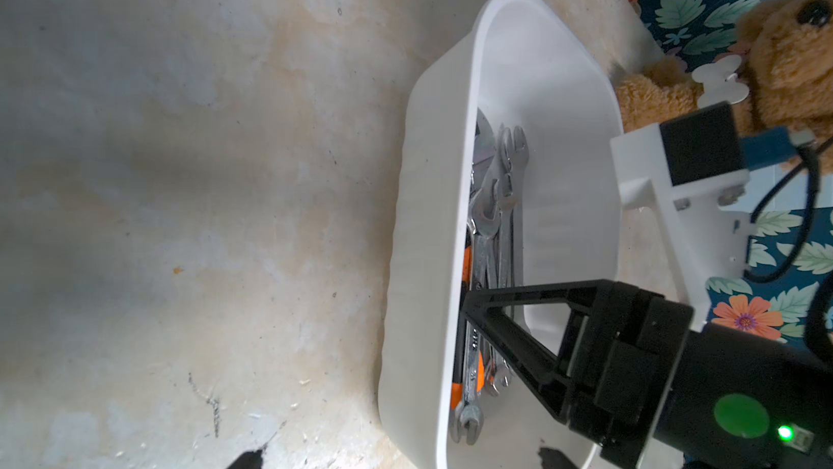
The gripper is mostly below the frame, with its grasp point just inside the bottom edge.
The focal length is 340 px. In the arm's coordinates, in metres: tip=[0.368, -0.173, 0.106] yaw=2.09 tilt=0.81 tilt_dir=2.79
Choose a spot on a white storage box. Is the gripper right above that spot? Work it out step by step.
White storage box: pixel (520, 69)
Where the gripper would land: (295, 386)
Error right in the picture: about 0.118 m
Error up in the picture: about 0.166 m
Picture right, in the arm's axes = (cos(yaw), sin(yaw)) = (cos(2.09), sin(2.09)) = (-0.496, 0.868)
Picture up, in the arm's axes = (-sin(yaw), cos(yaw)) = (-0.868, -0.496)
Move = error right * picture right + error up * picture up = 0.118 * (-0.496, 0.868) + 0.166 * (-0.868, -0.496) = (-0.203, 0.020) m
Target = tip + move = (0.368, -0.173) + (-0.203, 0.020) = (0.165, -0.153) m
Distance to move = sqrt((-0.203)^2 + 0.020^2) = 0.204 m
Lined up (within 0.02 m)? 0.204 >= 0.02, so no
